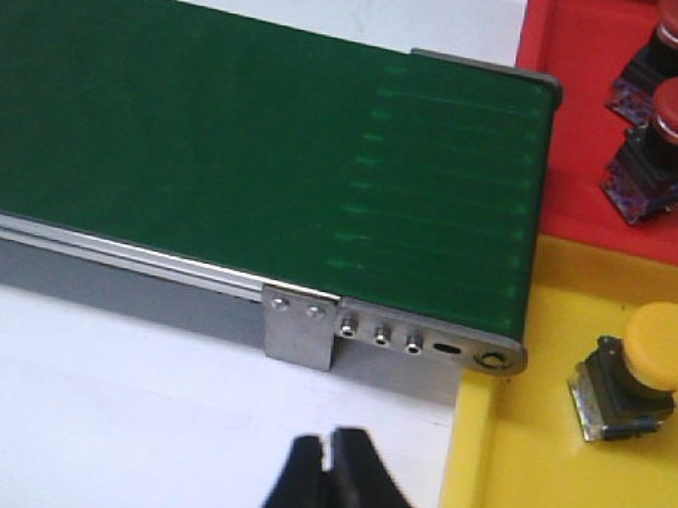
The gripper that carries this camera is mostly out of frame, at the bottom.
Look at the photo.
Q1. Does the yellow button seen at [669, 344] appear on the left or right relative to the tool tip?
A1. right

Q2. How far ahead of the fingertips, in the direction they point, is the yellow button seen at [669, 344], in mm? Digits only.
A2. 166

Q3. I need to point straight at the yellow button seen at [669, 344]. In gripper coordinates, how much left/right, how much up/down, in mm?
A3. 130 to the right, then 51 down

